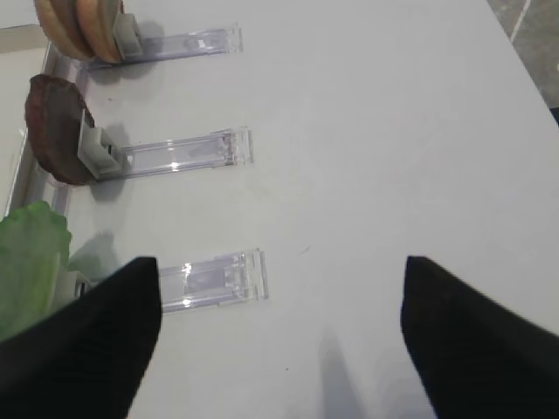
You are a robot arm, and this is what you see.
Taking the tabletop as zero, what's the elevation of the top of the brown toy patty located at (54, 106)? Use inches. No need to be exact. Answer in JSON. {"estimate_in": 4}
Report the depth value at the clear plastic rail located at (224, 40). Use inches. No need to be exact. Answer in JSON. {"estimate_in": 19}
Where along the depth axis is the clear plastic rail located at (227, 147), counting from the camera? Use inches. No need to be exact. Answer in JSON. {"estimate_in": 16}
